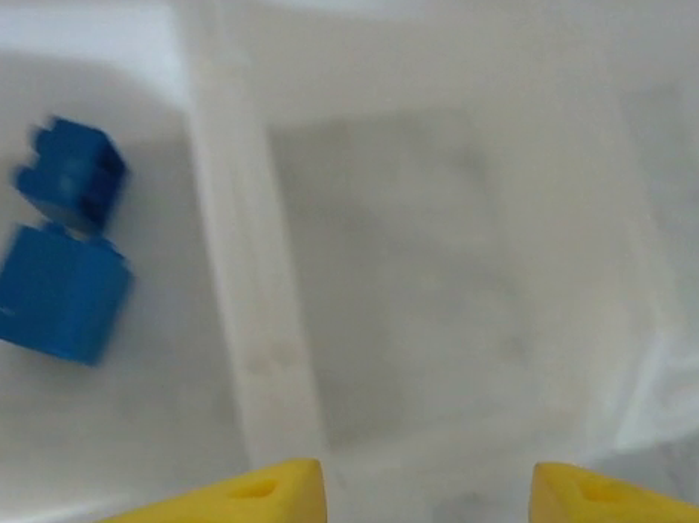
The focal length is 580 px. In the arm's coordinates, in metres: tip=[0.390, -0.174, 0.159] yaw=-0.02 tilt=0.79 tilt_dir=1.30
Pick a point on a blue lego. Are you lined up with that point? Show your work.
Blue lego: at (54, 303)
Spot straight below the gripper: (354, 472)
Gap right in the image ≈ -0.102 m
Gap up in the image ≈ 0.054 m
Image right, in the arm's axes = (cos(yaw), sin(yaw)) = (cos(-0.02), sin(-0.02)) = (1.000, -0.020)
Image up, in the arm's axes = (-sin(yaw), cos(yaw)) = (0.020, 1.000)
Move = gap right × image right + gap up × image up = -0.102 × (1.000, -0.020) + 0.054 × (0.020, 1.000) = (-0.101, 0.056) m
New position = tip + move = (0.390, -0.174) + (-0.101, 0.056) = (0.289, -0.118) m
Distance to move = √((-0.101)² + 0.056²) = 0.115 m
Lined up (within 0.02 m)? 0.115 ≥ 0.02, so no
